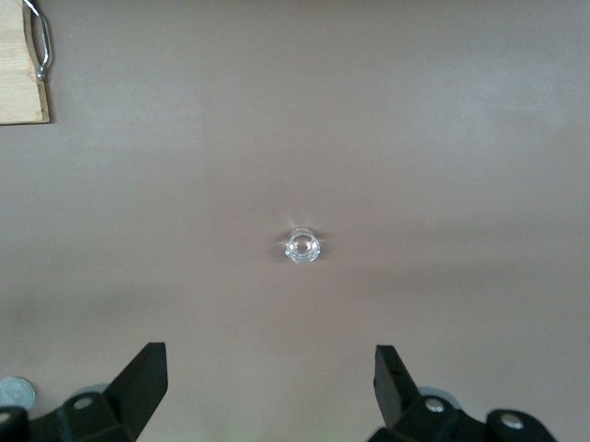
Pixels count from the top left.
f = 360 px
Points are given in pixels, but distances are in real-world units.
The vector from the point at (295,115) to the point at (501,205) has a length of 37.2 cm.
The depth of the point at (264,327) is 62.8 cm.
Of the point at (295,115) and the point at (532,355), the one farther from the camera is the point at (532,355).
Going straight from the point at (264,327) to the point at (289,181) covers 26.0 cm.
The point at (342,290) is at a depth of 61.7 cm.
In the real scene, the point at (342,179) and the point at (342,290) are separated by 19.2 cm, point to point.
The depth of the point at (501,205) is 59.2 cm.
